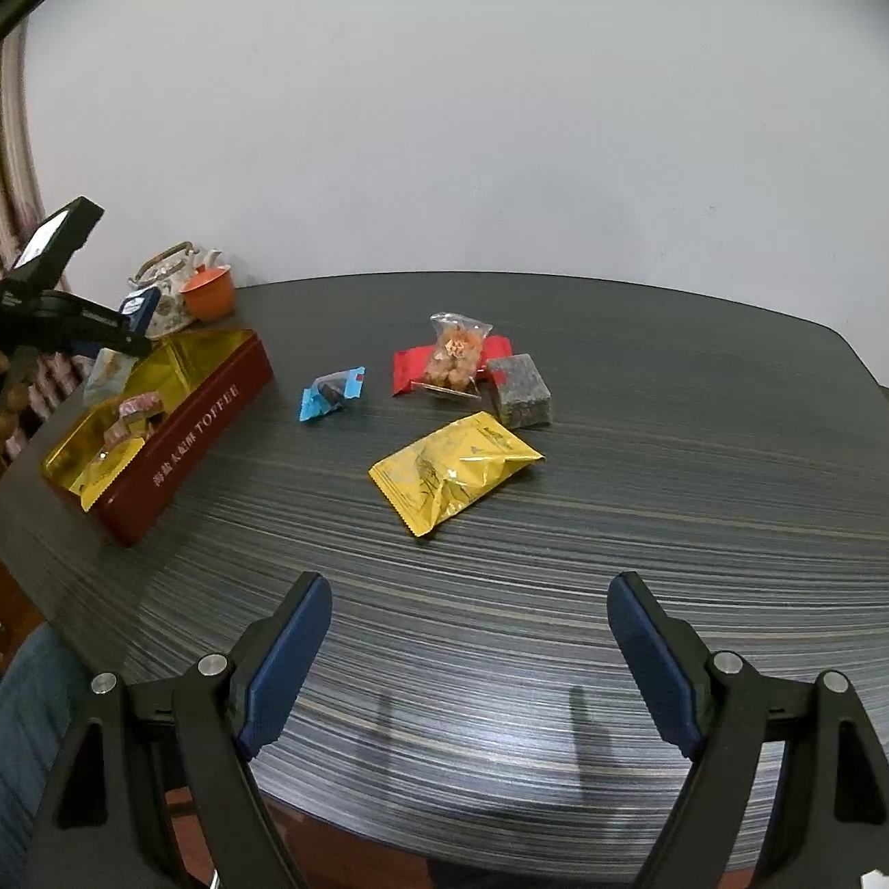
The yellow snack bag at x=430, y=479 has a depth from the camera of 10.0 in.
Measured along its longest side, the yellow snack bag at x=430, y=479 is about 3.5 in.
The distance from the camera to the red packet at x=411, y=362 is 14.0 in.
